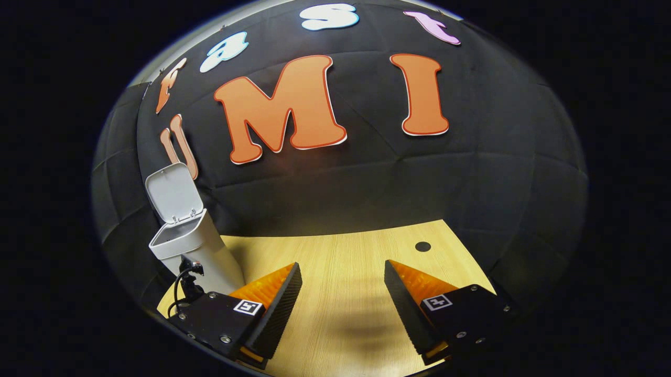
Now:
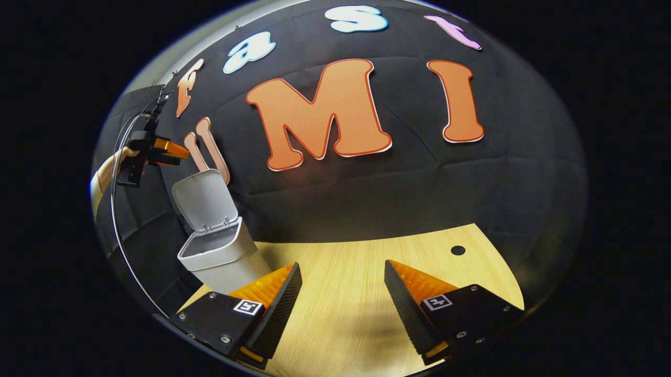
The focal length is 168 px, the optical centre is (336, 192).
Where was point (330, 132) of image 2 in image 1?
[287, 126]
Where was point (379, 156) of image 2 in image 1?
[336, 149]
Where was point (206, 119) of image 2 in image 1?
[179, 116]
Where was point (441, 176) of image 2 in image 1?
[401, 169]
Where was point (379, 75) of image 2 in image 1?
[338, 70]
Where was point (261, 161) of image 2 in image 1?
[225, 155]
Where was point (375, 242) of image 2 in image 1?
[339, 236]
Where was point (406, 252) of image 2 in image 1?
[368, 248]
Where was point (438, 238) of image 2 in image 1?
[403, 234]
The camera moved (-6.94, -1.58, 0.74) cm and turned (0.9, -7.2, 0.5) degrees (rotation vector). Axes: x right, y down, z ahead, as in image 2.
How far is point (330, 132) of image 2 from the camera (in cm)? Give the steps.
Match in image 1: (287, 126)
Lens distortion: too large to triangulate
Estimated depth ≈ 44.1 cm
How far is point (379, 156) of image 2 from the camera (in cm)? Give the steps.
Match in image 1: (336, 149)
Lens distortion: too large to triangulate
Estimated depth ≈ 45.9 cm
